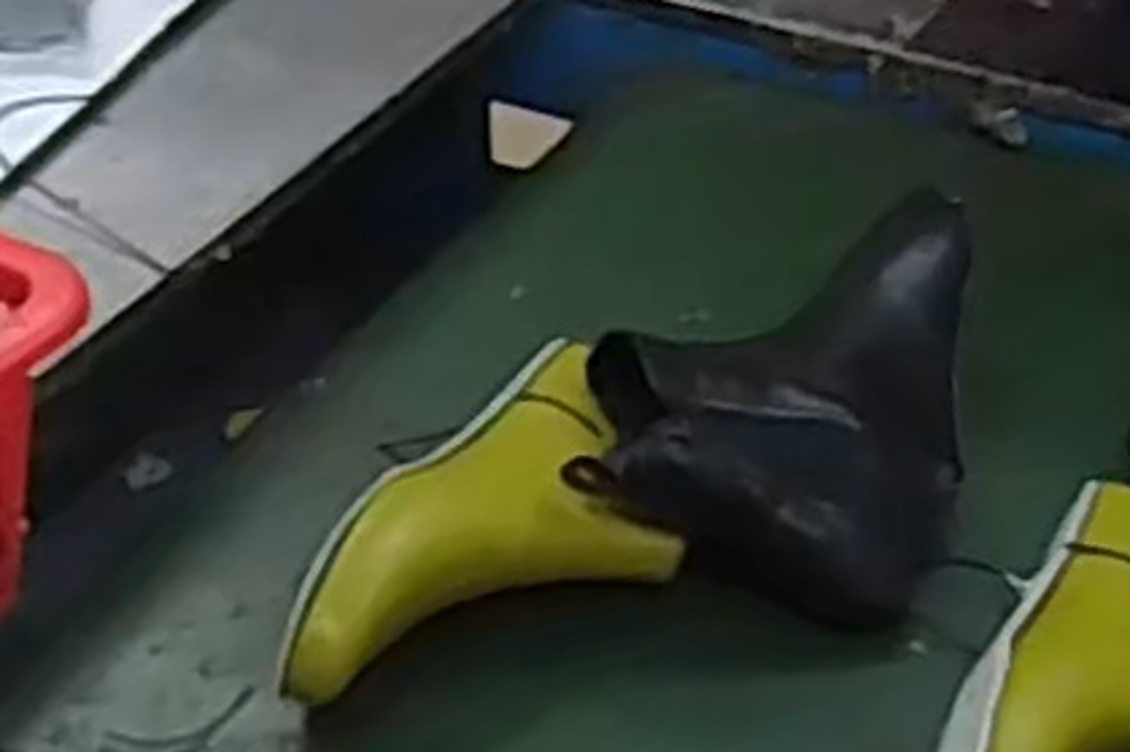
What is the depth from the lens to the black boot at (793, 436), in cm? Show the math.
Edge pixels: (894, 202), (894, 626)
Real span across the line of sight ≈ 19.7 cm
Span in the image = 626 − 202 = 424 px
Focal length ≈ 1840 px
Distance = focal length × real span ÷ span in the image = 1840 × 19.7 ÷ 424 = 85.5 cm
